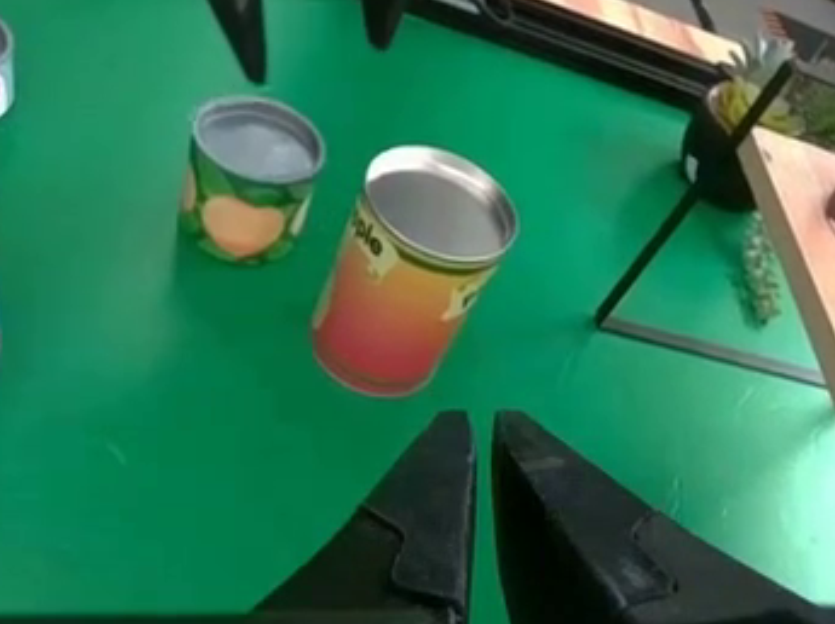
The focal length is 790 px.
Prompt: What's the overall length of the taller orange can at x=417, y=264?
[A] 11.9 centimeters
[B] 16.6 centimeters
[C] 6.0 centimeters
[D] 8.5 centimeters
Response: [A]

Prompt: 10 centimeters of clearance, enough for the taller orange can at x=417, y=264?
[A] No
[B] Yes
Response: [B]

